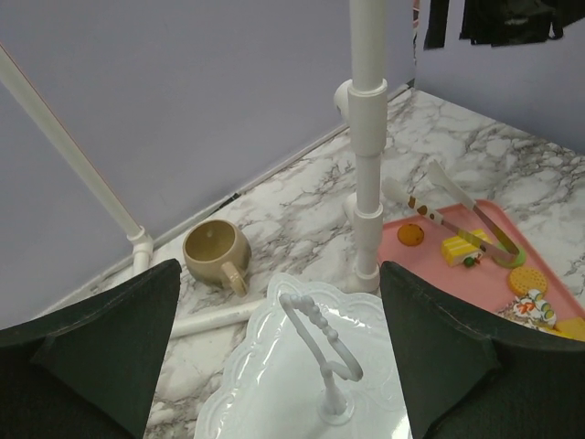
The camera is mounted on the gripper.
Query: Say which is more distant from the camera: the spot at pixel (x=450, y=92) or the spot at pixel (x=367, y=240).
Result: The spot at pixel (x=450, y=92) is the more distant one.
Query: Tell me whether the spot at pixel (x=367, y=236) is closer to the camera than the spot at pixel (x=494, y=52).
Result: yes
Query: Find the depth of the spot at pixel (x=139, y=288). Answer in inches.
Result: Around 4.4 inches.
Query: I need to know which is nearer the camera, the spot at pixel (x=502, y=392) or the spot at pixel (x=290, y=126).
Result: It's the spot at pixel (x=502, y=392).
